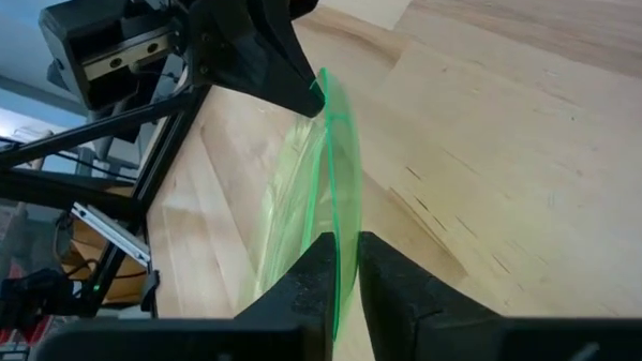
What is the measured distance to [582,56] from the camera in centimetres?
16.6

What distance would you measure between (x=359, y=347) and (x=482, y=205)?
11.2 centimetres

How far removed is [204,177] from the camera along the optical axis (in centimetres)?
46.3

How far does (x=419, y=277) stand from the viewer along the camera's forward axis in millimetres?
74

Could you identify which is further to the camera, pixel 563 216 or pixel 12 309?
pixel 12 309

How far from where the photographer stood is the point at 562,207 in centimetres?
15.5

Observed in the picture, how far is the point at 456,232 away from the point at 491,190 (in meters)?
0.029

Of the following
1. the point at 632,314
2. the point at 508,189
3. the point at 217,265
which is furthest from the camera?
the point at 217,265

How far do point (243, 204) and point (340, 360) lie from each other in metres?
0.196

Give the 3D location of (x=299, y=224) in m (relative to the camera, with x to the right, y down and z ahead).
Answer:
(-0.017, 0.034, 0.271)

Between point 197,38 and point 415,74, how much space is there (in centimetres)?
14.2

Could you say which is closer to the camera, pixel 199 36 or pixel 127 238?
pixel 199 36

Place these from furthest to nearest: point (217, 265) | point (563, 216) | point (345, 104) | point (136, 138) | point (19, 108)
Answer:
1. point (19, 108)
2. point (136, 138)
3. point (217, 265)
4. point (345, 104)
5. point (563, 216)

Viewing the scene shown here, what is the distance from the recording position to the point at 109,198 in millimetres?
572

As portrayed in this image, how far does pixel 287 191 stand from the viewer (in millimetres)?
302

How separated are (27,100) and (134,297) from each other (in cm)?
440.9

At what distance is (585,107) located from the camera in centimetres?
15.9

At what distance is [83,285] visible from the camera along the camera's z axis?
0.662 m

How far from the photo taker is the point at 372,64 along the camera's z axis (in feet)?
0.908

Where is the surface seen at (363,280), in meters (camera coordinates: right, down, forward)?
(0.012, 0.028, 0.097)

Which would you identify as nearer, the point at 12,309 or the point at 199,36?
the point at 199,36

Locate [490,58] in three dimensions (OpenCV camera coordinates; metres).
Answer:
(0.098, -0.071, 0.202)

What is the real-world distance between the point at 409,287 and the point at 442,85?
18.2 centimetres
